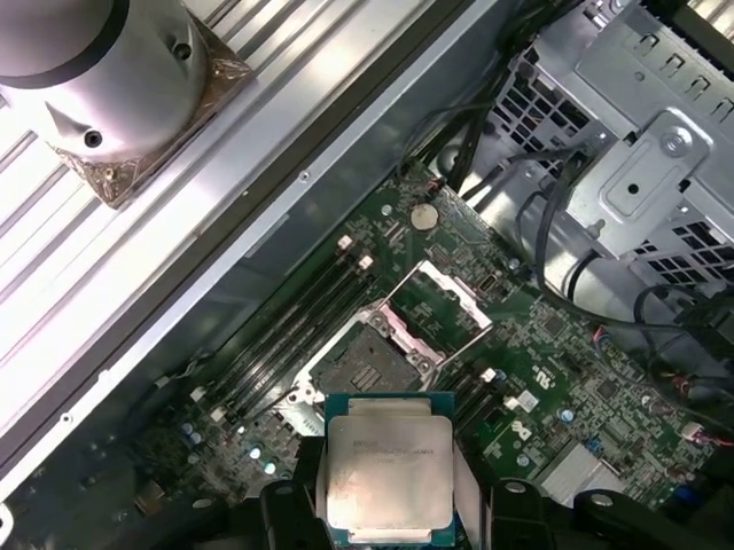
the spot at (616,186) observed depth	10 inches
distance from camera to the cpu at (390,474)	6 inches
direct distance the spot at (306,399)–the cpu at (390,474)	7 inches
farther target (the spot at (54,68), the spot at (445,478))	the spot at (54,68)
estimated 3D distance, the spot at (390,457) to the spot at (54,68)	11 inches
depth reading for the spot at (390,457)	6 inches
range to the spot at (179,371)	12 inches
